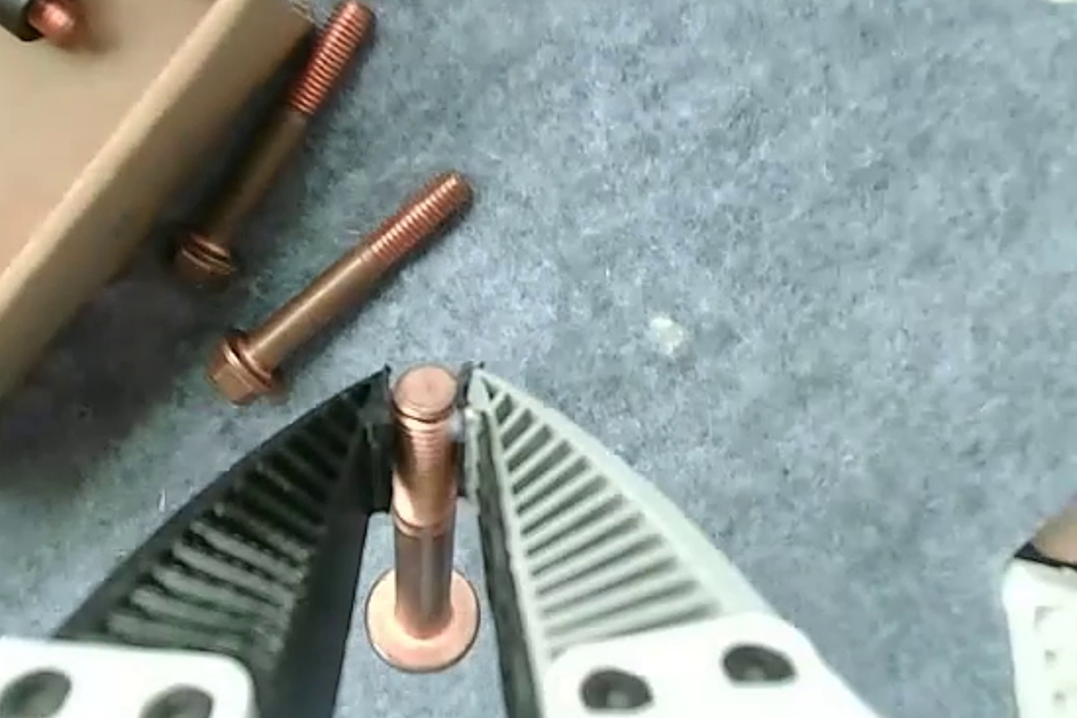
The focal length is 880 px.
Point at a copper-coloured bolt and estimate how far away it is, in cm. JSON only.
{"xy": [203, 261], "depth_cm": 20.3}
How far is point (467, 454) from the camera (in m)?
0.122
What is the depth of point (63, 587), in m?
0.231
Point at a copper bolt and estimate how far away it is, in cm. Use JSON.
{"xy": [246, 359], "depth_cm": 20.7}
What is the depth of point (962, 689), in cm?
22.3
